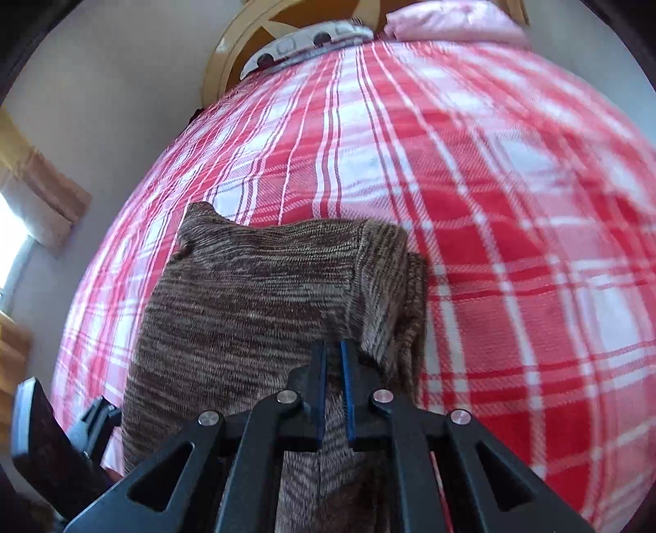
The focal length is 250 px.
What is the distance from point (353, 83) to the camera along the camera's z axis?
381 mm

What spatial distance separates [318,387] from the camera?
8.5cm

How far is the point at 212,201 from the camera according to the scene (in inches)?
11.18

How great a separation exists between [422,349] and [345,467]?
71mm

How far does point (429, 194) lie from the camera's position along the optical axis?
0.176m

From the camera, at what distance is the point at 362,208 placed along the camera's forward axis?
19.1cm

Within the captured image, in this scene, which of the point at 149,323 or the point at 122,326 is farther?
the point at 122,326

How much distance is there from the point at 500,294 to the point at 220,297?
173 mm

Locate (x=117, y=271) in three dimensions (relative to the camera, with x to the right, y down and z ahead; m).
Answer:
(-0.412, -0.021, 0.354)

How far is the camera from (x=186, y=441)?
0.053m

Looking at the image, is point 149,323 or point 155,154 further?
point 155,154

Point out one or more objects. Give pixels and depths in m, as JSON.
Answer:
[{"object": "garment", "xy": [254, 295], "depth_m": 0.151}]

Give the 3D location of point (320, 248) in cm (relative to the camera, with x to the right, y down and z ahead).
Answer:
(-0.6, -2.1, 15.4)

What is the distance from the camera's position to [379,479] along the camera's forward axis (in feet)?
0.265

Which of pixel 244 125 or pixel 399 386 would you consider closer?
pixel 399 386

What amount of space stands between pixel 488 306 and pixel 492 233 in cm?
5.4

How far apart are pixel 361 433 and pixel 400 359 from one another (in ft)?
0.210

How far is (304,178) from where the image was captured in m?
0.241
